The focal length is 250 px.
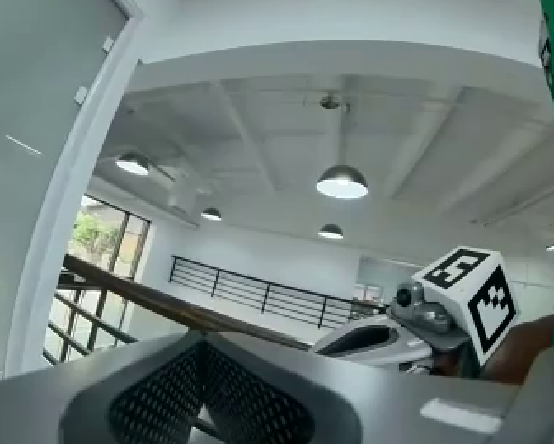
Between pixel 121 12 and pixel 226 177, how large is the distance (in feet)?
15.412

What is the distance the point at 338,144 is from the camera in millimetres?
4040

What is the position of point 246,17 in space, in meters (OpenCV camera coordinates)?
(-0.092, -1.039, 1.045)

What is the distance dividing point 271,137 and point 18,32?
12.684 ft

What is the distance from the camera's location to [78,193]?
834 mm

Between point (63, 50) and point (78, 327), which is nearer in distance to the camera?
point (63, 50)

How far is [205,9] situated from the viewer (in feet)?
3.762

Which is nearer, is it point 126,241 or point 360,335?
point 360,335

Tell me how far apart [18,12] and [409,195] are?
6.701 meters

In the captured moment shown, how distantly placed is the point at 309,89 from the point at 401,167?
2528 mm

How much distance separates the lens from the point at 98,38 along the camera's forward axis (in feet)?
2.555

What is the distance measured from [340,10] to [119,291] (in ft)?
5.171

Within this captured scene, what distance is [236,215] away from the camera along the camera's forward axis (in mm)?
6293

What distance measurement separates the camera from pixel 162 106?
11.080ft

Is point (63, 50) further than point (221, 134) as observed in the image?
No

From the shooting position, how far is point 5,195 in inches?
21.49

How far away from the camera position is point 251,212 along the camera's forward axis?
6.300 m

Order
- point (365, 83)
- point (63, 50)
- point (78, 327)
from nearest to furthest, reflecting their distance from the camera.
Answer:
point (63, 50) → point (365, 83) → point (78, 327)

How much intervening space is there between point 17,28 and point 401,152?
15.959 ft

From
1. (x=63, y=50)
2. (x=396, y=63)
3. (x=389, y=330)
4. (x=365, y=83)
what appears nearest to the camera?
(x=389, y=330)

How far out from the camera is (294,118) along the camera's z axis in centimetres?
357.4

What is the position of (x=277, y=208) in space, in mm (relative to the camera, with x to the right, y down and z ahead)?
(29, -328, 6284)

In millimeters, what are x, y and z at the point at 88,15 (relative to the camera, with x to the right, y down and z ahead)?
(-778, -953, 687)
